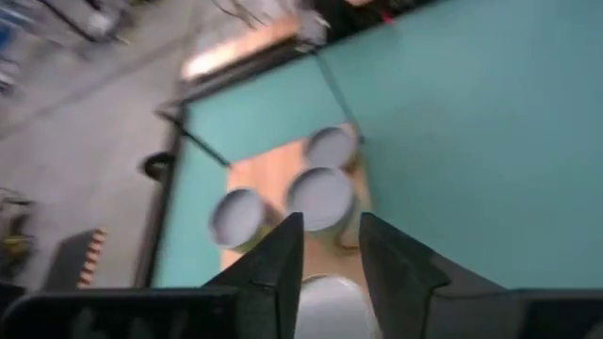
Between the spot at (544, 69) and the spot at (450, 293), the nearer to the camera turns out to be the spot at (450, 293).
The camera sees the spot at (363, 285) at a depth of 29.0 centimetres.
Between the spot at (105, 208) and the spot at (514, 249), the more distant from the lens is the spot at (105, 208).
